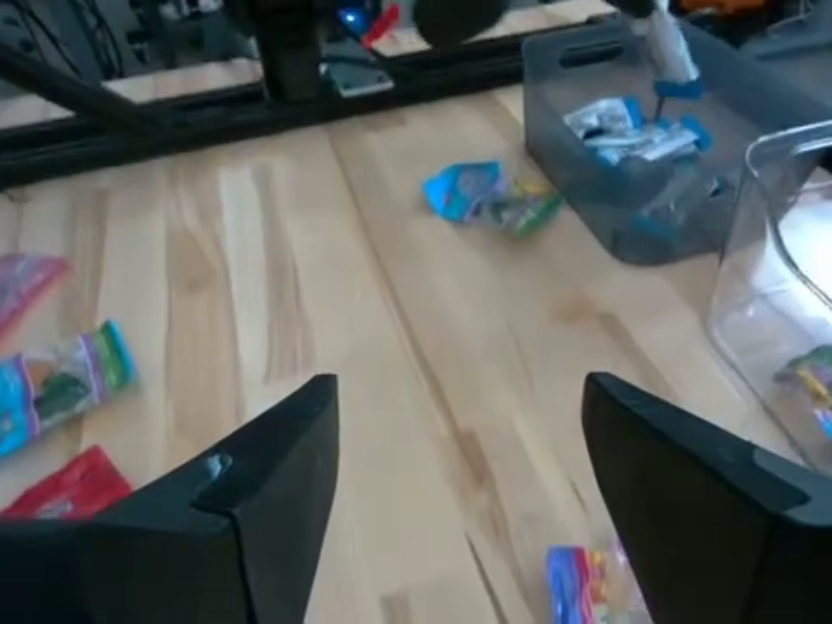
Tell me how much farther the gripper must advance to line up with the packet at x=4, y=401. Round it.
0.17 metres
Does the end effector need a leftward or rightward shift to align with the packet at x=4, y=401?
left
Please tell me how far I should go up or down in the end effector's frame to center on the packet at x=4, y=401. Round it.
0.10 metres down
